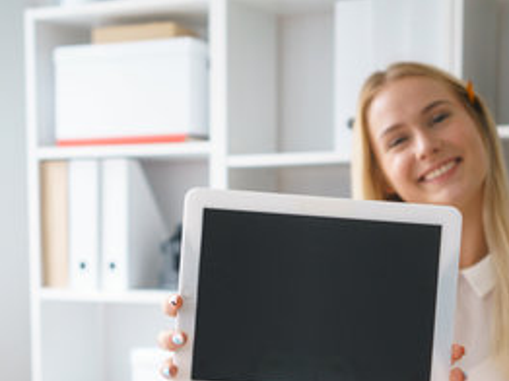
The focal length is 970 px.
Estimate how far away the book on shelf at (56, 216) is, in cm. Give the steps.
Edges: (53, 161), (55, 288)
Real size ≈ 35.1 cm
Apparent size = √((55 - 53)² + (288 - 161)²) = 127 px
Depth = focal length × real size / apparent size = 970 × 35.1 / 127 = 268.1 cm
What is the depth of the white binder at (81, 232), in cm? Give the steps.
Edges: (83, 159), (83, 290)
Real size ≈ 35.4 cm
Apparent size = 290 - 159 = 131 px
Depth = focal length × real size / apparent size = 970 × 35.4 / 131 = 262.1 cm
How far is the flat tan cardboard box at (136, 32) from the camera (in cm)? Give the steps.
Edges: (91, 37), (191, 30)
Real size ≈ 26.7 cm
Apparent size = √((191 - 91)² + (37 - 30)²) = 100 px
Depth = focal length × real size / apparent size = 970 × 26.7 / 100 = 259.0 cm
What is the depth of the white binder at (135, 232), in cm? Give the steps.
Edges: (135, 159), (135, 289)
Real size ≈ 34.8 cm
Apparent size = 289 - 159 = 130 px
Depth = focal length × real size / apparent size = 970 × 34.8 / 130 = 259.7 cm
